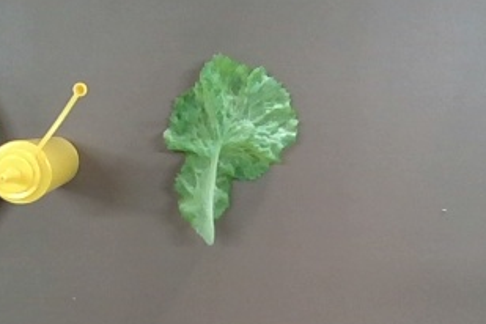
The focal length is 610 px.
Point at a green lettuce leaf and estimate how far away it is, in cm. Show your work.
Location: (233, 123)
Edges: (177, 193), (271, 78)
Size in the image = sqrt((271 - 177)**2 + (193 - 78)**2) = 149 px
Real size ~ 14.0 cm
Distance from the camera = focal length * real size / size in the image = 610 * 14.0 / 149 = 57.3 cm
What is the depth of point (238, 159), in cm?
58.7
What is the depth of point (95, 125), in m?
0.59
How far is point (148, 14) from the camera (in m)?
0.57
